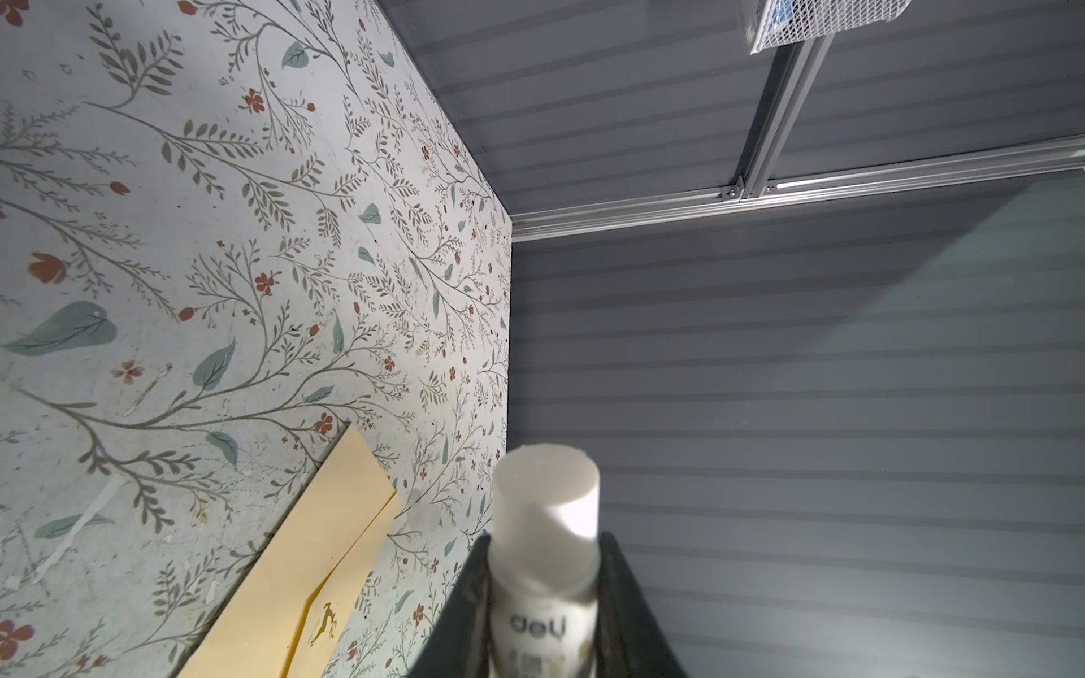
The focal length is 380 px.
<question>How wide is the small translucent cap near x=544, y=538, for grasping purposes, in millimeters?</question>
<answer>about 21mm</answer>
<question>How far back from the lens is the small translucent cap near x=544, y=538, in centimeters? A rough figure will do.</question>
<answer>about 7cm</answer>
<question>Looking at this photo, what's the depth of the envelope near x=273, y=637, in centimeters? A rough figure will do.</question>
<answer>about 24cm</answer>
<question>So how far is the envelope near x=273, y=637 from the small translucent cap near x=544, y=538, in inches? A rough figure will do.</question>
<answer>about 11in</answer>
